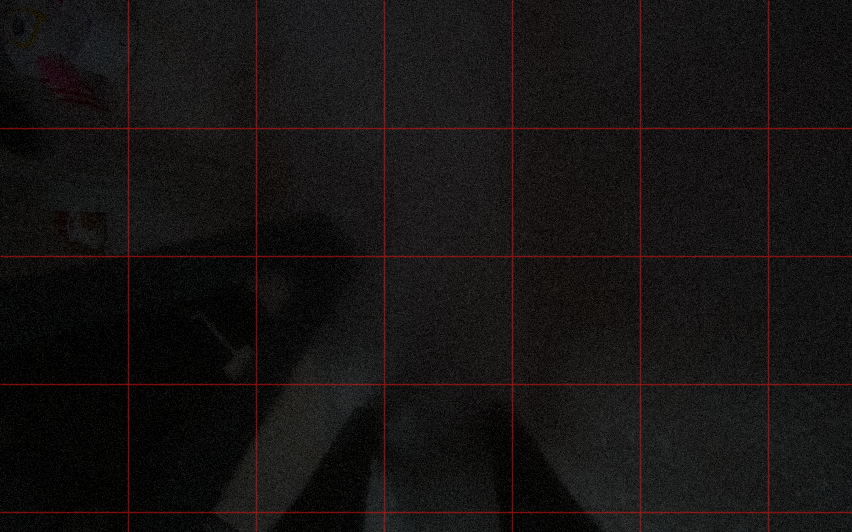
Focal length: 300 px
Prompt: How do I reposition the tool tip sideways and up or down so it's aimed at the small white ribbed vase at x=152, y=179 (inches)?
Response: left: 7.2, up: 1.8

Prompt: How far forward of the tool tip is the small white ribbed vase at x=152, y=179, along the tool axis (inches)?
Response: 5.2

